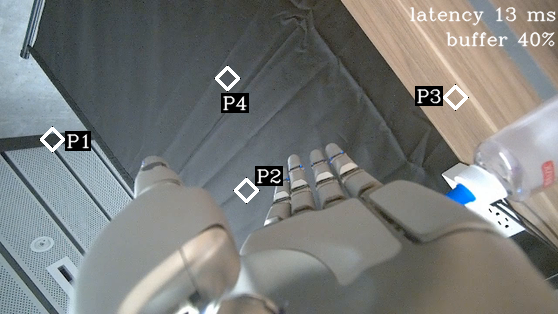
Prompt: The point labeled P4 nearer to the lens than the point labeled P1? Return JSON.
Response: {"result": true}

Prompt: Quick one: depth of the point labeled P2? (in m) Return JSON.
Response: {"result_m": 0.600}

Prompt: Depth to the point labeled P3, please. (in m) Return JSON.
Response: {"result_m": 0.305}

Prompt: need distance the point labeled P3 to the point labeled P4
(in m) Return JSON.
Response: {"result_m": 0.496}

